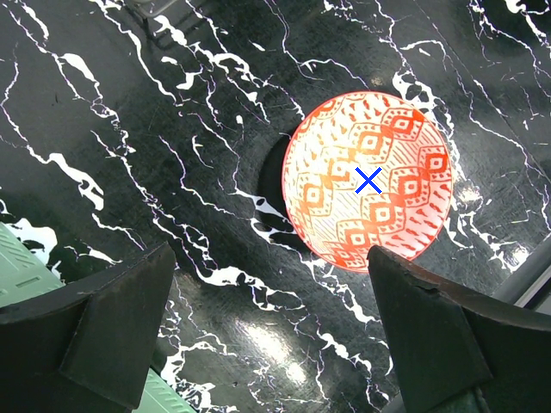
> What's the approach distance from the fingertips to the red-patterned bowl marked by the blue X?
10.8 cm
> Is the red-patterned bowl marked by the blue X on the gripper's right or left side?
Right
